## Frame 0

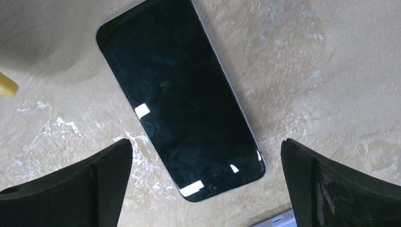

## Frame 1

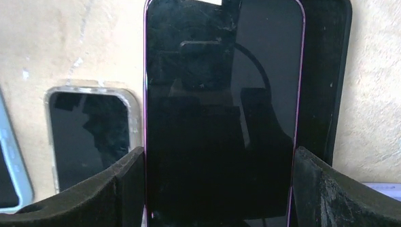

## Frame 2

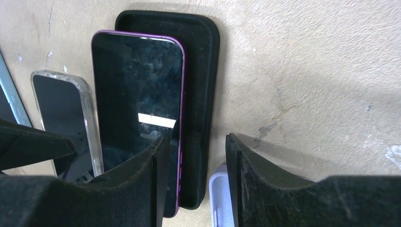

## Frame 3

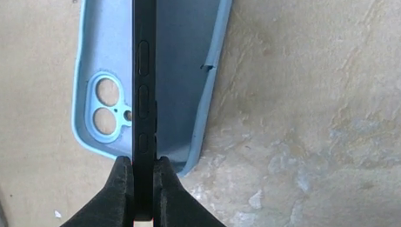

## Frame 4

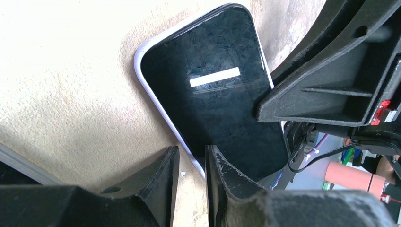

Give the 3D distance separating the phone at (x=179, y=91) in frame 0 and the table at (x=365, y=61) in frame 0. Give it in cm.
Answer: 12.8 centimeters
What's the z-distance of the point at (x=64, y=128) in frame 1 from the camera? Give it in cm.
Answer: 21.7 centimeters
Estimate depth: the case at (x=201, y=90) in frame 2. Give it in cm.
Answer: 14.2 centimeters
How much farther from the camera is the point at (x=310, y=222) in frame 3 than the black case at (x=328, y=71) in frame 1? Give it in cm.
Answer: 4.8 centimeters
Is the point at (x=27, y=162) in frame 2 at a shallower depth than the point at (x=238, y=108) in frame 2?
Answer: No
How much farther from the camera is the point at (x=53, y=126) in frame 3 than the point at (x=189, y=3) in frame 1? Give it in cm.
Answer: 9.7 centimeters
